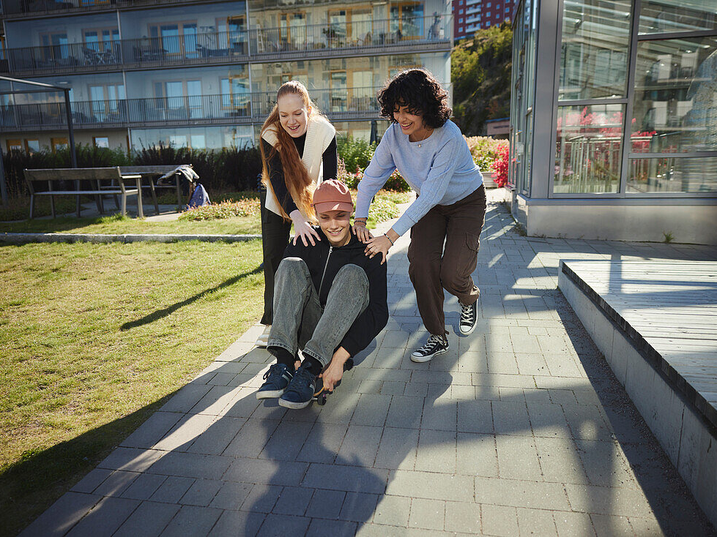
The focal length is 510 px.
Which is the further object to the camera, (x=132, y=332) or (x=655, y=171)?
(x=655, y=171)

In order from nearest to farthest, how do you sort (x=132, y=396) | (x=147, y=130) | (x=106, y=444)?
(x=106, y=444)
(x=132, y=396)
(x=147, y=130)

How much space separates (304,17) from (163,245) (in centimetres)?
2541

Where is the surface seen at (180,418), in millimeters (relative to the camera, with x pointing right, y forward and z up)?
(-1036, 2951, -876)

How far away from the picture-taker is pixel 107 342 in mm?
4147

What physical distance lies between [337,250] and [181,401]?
4.43 ft

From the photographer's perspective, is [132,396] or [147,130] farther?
[147,130]

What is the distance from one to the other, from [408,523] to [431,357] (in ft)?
5.60

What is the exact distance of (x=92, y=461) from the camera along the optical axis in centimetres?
254

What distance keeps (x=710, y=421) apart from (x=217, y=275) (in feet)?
16.8

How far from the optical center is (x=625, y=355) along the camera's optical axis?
10.3 feet

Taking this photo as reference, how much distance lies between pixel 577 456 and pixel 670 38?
25.5 ft

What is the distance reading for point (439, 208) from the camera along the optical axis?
374 cm

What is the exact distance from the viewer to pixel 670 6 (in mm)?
7773

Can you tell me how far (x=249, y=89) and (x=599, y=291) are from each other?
94.9 ft

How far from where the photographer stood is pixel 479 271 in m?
6.34

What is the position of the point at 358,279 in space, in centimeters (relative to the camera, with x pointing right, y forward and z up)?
(0, 301, -6)

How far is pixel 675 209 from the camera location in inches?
306

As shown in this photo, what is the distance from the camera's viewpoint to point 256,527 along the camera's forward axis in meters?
2.05

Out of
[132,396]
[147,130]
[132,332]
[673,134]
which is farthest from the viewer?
[147,130]

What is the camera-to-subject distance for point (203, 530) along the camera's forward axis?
205 centimetres

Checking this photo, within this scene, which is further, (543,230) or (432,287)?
(543,230)

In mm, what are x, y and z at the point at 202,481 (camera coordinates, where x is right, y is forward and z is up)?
(-728, 2365, -995)
